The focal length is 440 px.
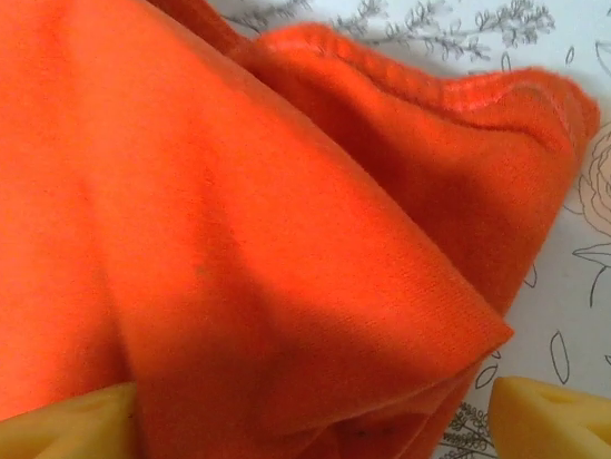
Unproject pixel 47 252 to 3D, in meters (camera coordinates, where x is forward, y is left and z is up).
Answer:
(0.097, 0.057, -0.005)

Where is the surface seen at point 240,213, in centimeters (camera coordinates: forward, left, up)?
(8.4, 1.2, 0.3)

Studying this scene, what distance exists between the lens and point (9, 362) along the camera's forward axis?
9.3 cm

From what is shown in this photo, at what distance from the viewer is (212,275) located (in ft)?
0.272

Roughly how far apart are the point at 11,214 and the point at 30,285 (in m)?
0.017

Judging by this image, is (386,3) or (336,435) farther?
(386,3)

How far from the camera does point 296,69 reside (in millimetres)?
120

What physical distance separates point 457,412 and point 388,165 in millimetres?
68

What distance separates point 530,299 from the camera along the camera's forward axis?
0.380 feet

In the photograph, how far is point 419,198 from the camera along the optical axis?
11.3cm

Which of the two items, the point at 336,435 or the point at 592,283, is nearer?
the point at 336,435

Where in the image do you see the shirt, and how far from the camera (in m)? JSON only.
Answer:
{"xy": [237, 246], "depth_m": 0.084}

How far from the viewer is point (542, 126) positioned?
0.108 meters

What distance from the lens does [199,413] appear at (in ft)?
0.260

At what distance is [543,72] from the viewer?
4.52 inches

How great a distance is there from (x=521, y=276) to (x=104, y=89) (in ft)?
0.345

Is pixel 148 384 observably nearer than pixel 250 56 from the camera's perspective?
Yes

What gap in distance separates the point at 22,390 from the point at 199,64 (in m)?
0.077
